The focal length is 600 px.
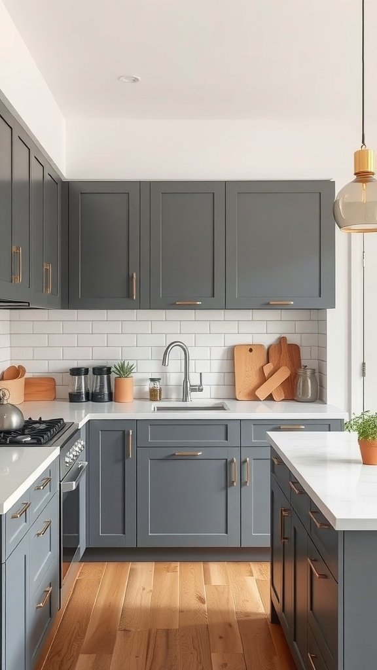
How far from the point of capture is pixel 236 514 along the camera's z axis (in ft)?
12.3

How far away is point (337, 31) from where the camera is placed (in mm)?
2865

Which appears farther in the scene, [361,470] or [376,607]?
[361,470]

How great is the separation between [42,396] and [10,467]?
197 centimetres

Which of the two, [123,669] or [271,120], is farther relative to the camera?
[271,120]

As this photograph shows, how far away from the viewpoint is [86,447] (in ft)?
12.2

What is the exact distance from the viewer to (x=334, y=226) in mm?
3994

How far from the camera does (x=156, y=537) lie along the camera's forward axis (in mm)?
3744

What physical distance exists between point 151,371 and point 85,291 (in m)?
0.79

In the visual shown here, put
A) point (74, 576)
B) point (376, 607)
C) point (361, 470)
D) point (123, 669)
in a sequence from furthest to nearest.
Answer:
point (74, 576)
point (123, 669)
point (361, 470)
point (376, 607)

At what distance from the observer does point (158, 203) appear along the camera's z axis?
3963 millimetres

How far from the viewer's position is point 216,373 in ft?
14.4

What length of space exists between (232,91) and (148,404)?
2077 mm

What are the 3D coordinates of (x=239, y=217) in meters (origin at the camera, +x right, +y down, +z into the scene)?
(0.34, -0.78, 3.98)

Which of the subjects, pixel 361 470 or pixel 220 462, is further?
pixel 220 462

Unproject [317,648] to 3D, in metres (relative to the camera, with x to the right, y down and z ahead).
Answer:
(0.42, 1.03, 1.97)

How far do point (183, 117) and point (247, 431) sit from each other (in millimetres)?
2149

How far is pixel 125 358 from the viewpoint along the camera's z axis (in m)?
4.35

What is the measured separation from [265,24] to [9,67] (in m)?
1.20

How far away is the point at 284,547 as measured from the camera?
255 cm

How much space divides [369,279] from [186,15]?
2154mm

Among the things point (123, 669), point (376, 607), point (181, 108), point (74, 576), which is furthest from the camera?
point (181, 108)

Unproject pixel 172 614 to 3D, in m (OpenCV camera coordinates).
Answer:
(-0.08, 1.44, 3.07)
